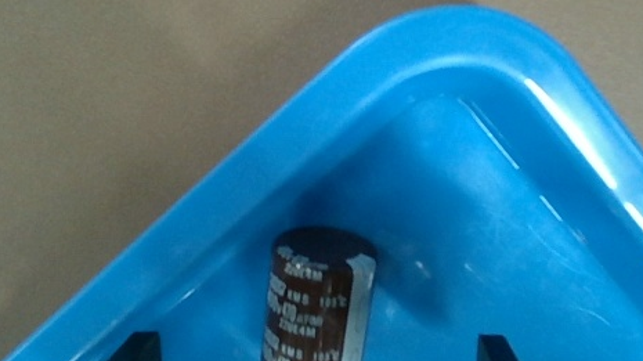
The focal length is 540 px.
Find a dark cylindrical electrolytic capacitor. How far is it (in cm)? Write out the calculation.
Position in the image: (322, 266)
Edges: (267, 316), (365, 328)
Apparent span = sqrt((365 - 267)**2 + (328 - 316)**2) = 99 px
True span ~ 2.7 cm
Distance = focal length * true span / apparent span = 540 * 2.7 / 99 = 14.7 cm
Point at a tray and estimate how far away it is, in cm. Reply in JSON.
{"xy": [454, 140], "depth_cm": 15.6}
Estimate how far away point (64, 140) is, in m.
0.160
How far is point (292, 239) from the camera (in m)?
0.150
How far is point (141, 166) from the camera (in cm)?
16.2
